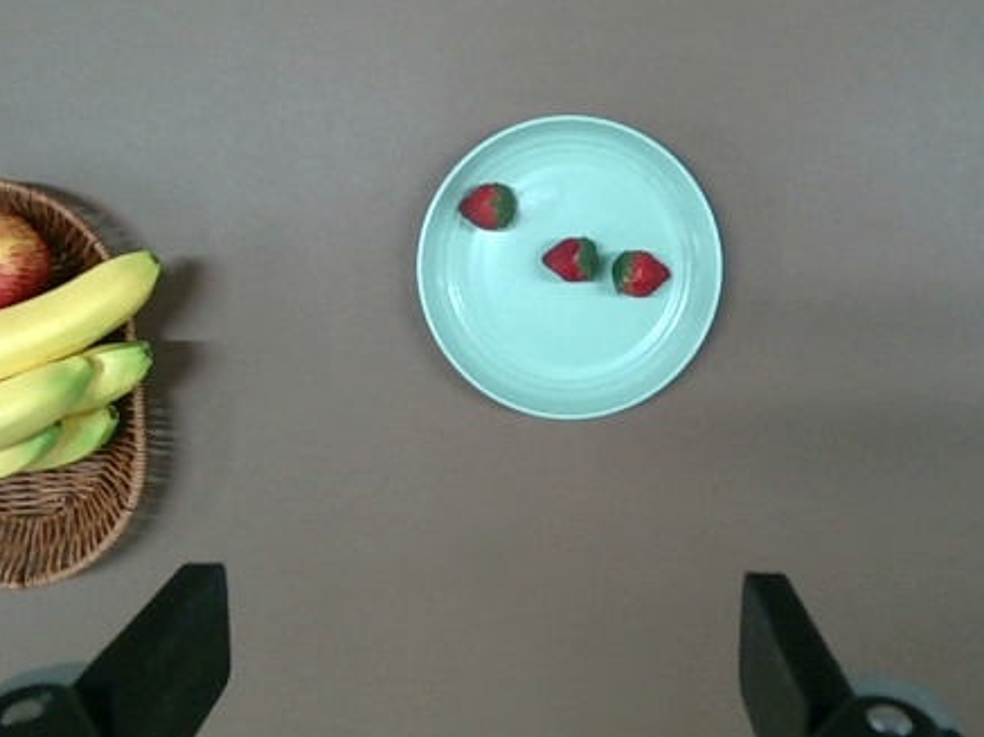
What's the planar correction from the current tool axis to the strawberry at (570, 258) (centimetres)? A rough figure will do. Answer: It's 3 cm right and 5 cm up.
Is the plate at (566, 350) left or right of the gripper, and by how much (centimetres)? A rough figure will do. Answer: Probably 3 cm right.
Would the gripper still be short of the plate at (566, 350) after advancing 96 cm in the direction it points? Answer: No.
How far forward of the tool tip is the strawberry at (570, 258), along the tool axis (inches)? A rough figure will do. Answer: Something like 16 in.
